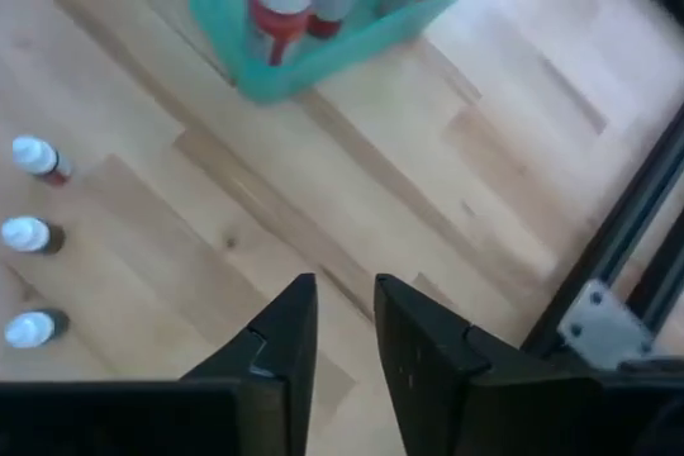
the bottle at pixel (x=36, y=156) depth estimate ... 0.21 m.
